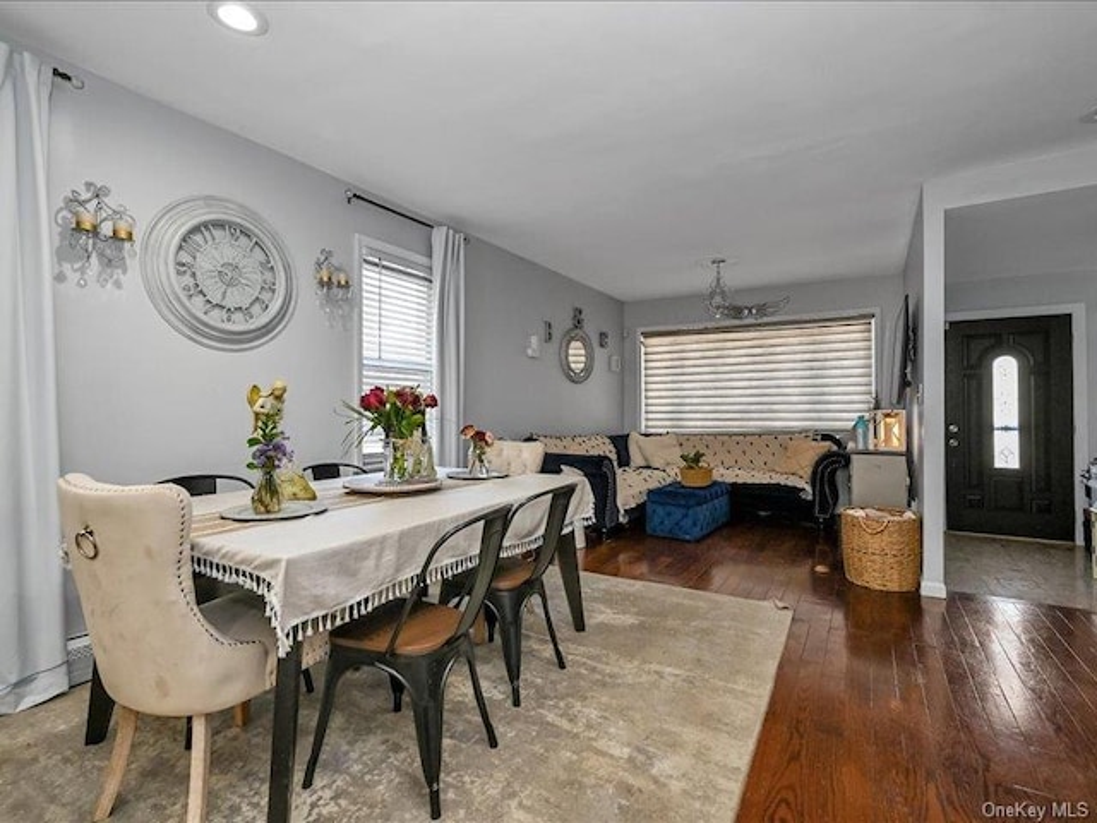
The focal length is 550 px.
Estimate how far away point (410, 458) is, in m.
2.473
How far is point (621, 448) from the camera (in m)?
6.385
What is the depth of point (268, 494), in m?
1.845
